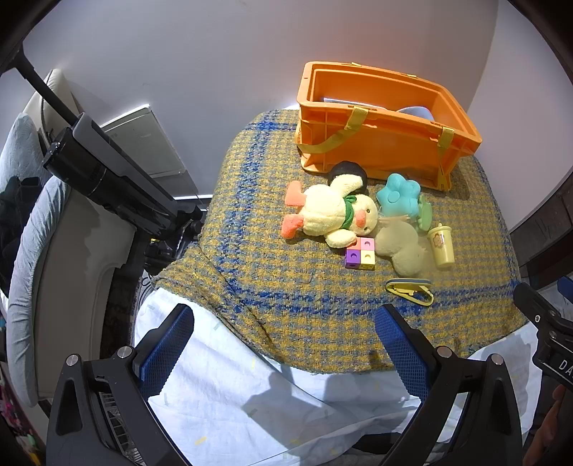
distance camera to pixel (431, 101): 29.2 centimetres
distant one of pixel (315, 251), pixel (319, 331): pixel (315, 251)
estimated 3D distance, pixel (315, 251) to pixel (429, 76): 44.5 centimetres
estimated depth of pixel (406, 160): 28.7 centimetres
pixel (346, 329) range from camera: 25.8 centimetres
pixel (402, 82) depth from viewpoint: 28.4 centimetres
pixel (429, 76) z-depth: 29.1 centimetres
